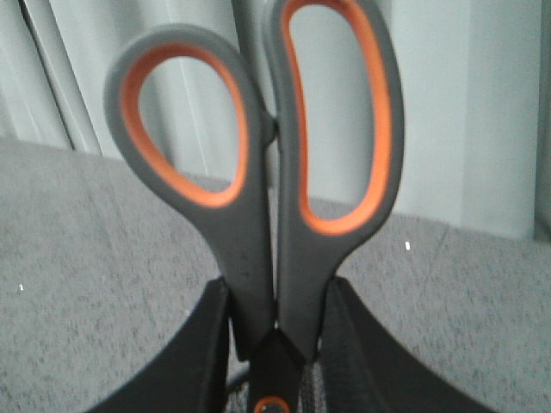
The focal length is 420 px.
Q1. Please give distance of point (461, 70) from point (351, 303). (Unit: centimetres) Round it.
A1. About 29 centimetres.

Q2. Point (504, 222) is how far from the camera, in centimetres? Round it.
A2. About 38 centimetres.

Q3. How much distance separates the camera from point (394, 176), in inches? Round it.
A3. About 4 inches.

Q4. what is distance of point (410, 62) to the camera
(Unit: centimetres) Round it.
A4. About 35 centimetres.

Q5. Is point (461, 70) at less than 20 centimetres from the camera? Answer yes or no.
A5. No.

